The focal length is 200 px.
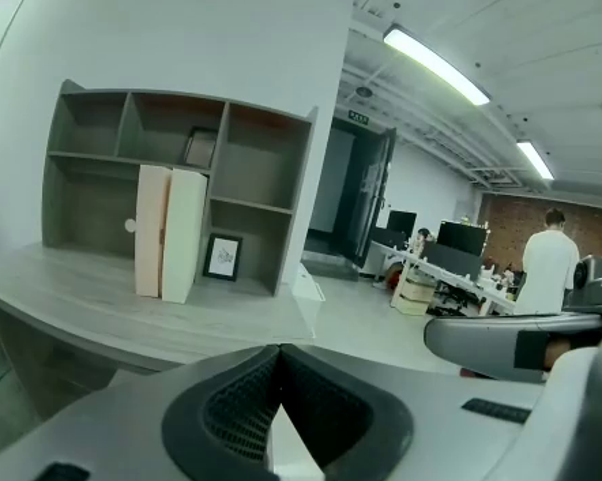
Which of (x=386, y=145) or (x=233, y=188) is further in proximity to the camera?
(x=386, y=145)

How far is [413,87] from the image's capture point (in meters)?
2.15

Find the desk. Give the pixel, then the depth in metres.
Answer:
(108, 297), 0.352 metres

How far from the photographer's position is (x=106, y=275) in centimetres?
43.1

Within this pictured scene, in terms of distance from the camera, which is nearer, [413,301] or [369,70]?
[369,70]

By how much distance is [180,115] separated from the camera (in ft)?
1.82

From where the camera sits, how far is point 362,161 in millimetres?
3767

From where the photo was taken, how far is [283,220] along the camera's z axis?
672 millimetres

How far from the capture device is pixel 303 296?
1.12 m

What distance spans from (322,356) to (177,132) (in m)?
0.76

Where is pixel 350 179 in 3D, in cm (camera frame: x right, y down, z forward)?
(96.8, -117.8, 390.9)

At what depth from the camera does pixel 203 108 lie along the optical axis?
20.85 inches

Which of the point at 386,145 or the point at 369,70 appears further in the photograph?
the point at 386,145

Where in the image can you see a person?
[546,263]

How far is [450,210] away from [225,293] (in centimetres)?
501.2

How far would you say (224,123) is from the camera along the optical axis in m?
0.50

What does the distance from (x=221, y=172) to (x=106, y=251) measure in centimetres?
53.0

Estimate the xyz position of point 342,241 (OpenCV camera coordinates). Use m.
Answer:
(0.812, 0.025, 4.031)

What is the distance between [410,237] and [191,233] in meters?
3.11
